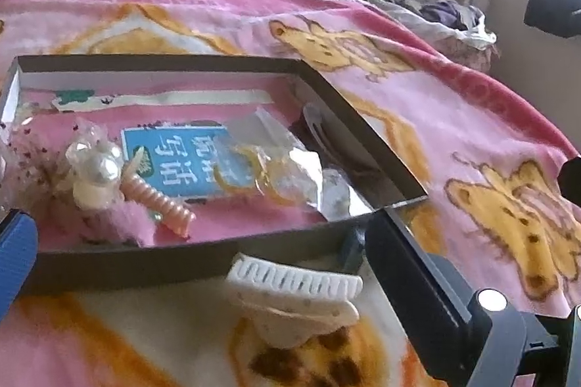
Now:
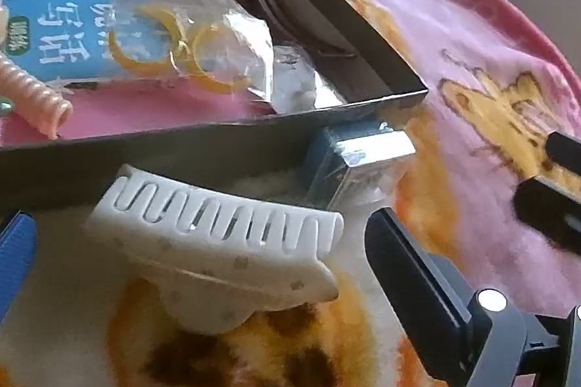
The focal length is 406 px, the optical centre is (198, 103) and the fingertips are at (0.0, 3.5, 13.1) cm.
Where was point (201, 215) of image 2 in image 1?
[284, 279]
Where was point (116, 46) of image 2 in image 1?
[219, 176]
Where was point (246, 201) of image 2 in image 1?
[308, 272]
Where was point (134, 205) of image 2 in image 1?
[248, 274]
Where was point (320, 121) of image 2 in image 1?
[352, 223]
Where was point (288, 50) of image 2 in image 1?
[332, 172]
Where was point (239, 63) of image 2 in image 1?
[300, 186]
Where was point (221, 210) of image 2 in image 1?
[295, 277]
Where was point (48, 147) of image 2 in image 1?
[193, 245]
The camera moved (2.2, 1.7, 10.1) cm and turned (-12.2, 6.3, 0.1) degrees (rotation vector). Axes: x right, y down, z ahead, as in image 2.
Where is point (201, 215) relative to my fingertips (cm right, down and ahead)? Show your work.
Match in image 1: (284, 279)
Lens distortion: too large to triangulate
Depth by eye ≈ 11.1 cm
Right of the camera = (x - centre x) × depth / focal length = (201 - 198) × 11.1 / 406 = 0.1 cm
Down from the camera = (y - centre y) × depth / focal length = (215 - 103) × 11.1 / 406 = 3.1 cm
From the fingertips = (right, down, depth) - fingertips = (0.1, 3.1, 11.1) - (0.0, 3.5, 13.1) = (0.1, -0.4, -2.0) cm
Between the fingers? yes
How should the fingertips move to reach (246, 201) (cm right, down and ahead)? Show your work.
Match in image 1: (308, 272)
Lens distortion: too large to triangulate
Depth by eye ≈ 11.5 cm
Right of the camera = (x - centre x) × depth / focal length = (246 - 198) × 11.5 / 406 = 1.4 cm
Down from the camera = (y - centre y) × depth / focal length = (201 - 103) × 11.5 / 406 = 2.8 cm
From the fingertips = (right, down, depth) - fingertips = (1.4, 2.8, 11.5) - (0.0, 3.5, 13.1) = (1.4, -0.7, -1.6) cm
Between the fingers? maybe
